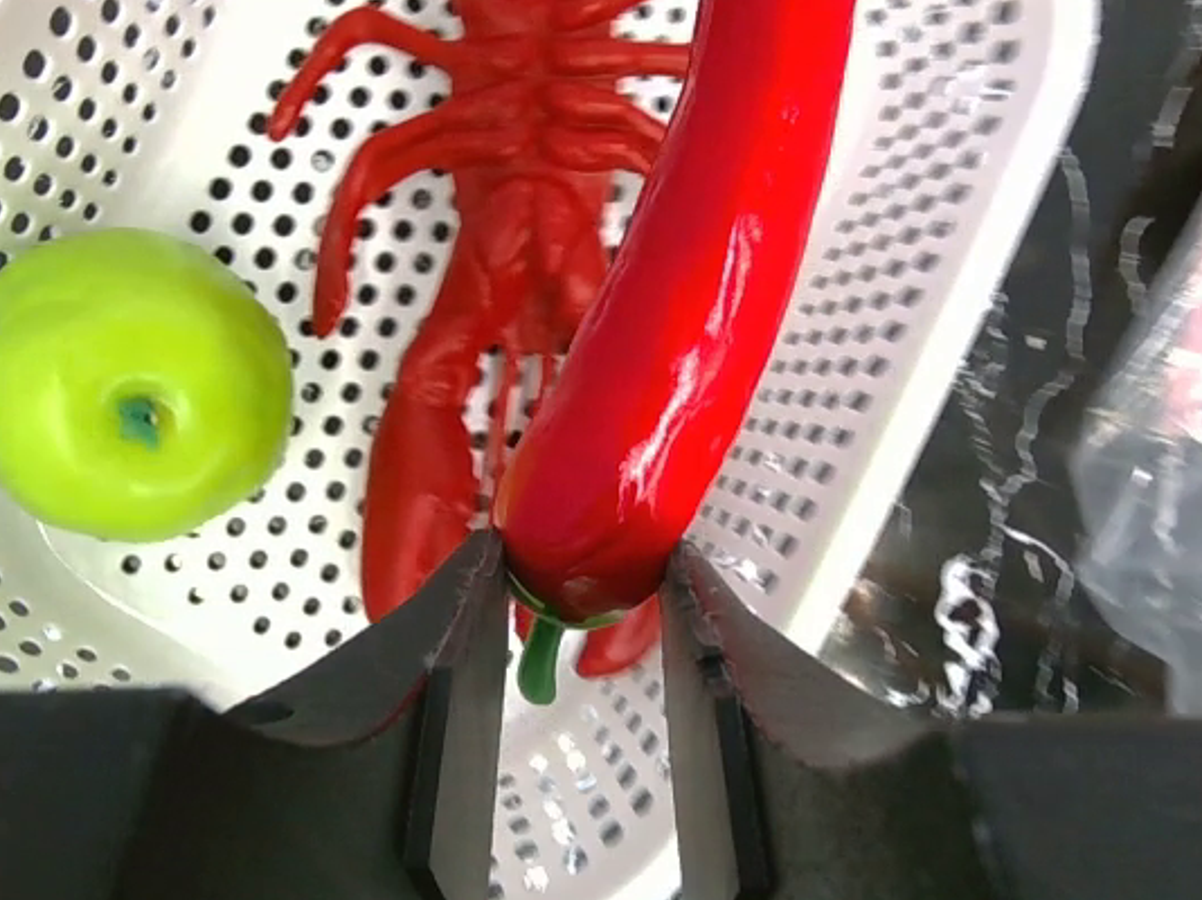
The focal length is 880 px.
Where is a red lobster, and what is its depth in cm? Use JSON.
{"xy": [534, 129], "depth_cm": 24.9}
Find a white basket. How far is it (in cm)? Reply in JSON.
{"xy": [93, 61], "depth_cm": 21.6}
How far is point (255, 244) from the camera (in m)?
0.27
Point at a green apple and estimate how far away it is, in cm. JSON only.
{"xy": [124, 374], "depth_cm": 19.4}
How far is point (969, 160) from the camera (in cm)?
26.0
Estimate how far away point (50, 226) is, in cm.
23.3
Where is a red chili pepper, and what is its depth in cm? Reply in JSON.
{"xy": [620, 455], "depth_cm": 12.8}
